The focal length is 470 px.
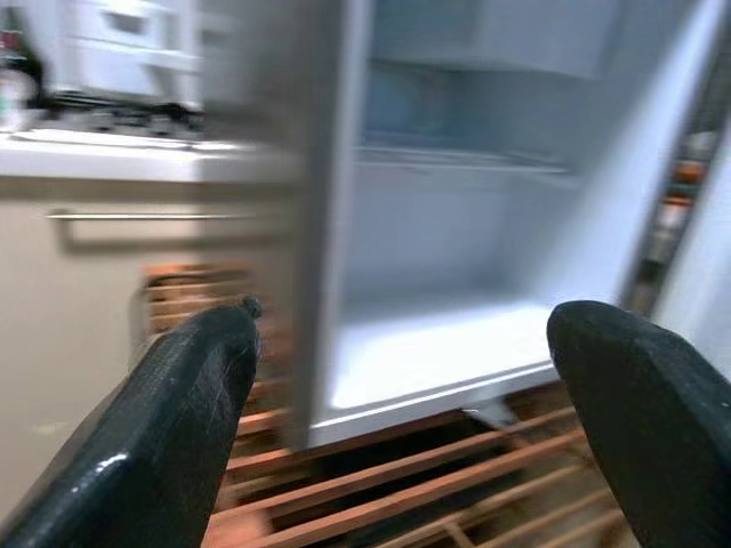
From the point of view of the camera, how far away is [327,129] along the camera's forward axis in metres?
0.288

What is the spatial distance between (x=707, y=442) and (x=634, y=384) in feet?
0.046

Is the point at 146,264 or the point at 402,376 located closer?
the point at 402,376

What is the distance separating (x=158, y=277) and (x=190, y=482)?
670mm

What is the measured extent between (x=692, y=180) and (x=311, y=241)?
38.5 cm

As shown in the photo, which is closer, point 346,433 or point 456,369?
point 346,433

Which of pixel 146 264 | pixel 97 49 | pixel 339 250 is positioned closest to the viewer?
pixel 339 250

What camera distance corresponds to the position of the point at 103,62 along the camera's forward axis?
33.16 inches

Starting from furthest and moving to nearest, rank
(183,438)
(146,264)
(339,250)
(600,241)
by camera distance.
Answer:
(146,264)
(600,241)
(339,250)
(183,438)

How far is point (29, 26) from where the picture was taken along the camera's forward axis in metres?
0.799

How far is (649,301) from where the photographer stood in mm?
494

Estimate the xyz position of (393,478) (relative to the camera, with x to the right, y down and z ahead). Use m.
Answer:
(0.020, 0.175, 0.395)

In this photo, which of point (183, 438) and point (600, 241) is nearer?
point (183, 438)

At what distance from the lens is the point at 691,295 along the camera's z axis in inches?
18.08

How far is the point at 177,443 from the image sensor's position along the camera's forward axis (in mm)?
63

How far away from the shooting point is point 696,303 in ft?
1.499

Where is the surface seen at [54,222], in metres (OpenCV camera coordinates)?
(-0.420, -0.070, 0.615)

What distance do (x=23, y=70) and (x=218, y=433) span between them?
0.929m

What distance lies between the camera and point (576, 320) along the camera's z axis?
0.091 meters

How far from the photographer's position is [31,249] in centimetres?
61.7

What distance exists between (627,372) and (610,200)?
0.502m

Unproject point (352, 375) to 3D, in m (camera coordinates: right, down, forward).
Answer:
(-0.016, 0.095, 0.438)

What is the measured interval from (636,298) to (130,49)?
91.9 cm
